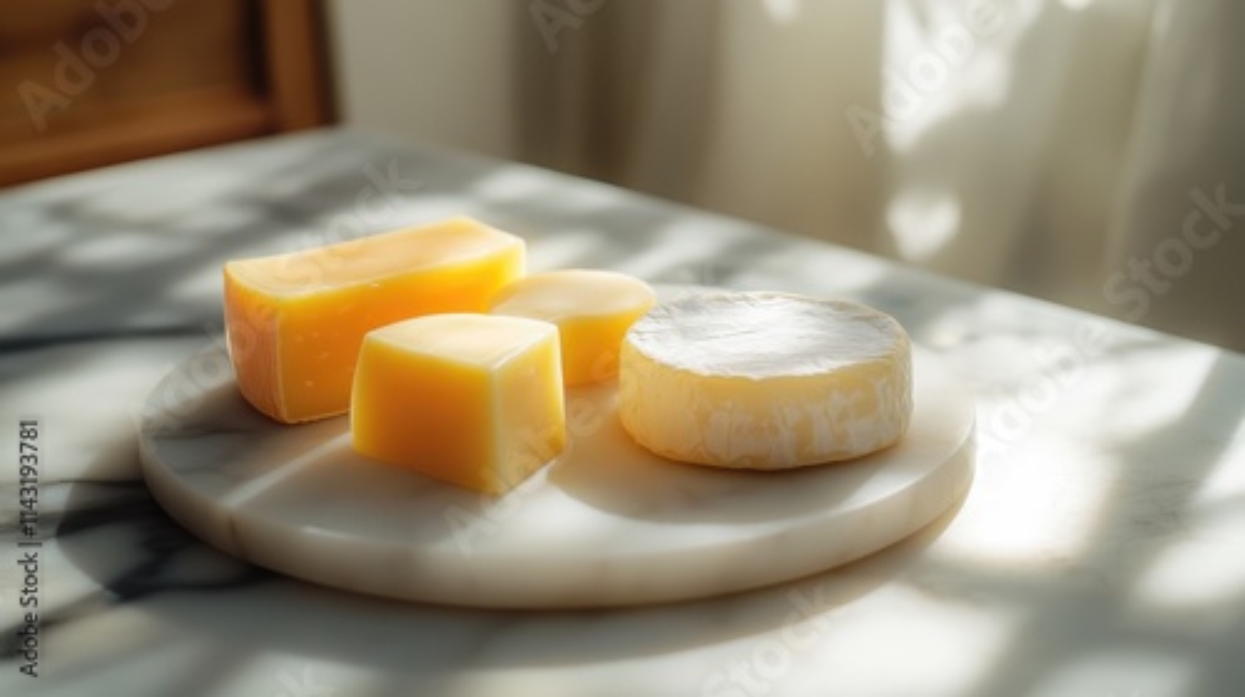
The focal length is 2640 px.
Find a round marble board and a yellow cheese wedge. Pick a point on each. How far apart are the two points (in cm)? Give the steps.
Round marble board: pixel (544, 519), depth ≈ 90.6 cm
Yellow cheese wedge: pixel (349, 302), depth ≈ 99.1 cm
Offset across the image ≈ 10.7 cm
Depth offset = 99.1 − 90.6 = 8.5 cm
Total distance = √(offset across the image² + depth offset²) = √(10.7² + 8.5²) = 13.7 cm
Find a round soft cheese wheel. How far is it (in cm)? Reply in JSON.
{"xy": [765, 382], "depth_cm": 92.2}
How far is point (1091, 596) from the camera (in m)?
0.888
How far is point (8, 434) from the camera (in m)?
1.038
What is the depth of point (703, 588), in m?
0.890
